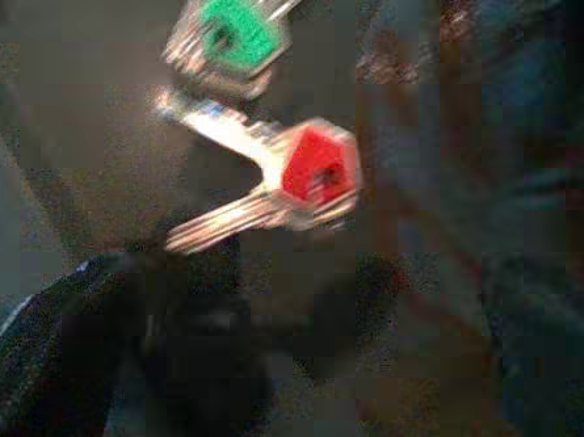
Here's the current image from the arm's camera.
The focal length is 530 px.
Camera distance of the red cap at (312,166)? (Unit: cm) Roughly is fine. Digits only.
15

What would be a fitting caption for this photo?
Blurry metal keys with red and green heads above a dark gripper.

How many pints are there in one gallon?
8 pints

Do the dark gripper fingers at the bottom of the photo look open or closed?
They look open, with a gap between them.

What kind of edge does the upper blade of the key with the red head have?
Notched and jagged

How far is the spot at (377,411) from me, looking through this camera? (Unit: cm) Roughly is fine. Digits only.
15

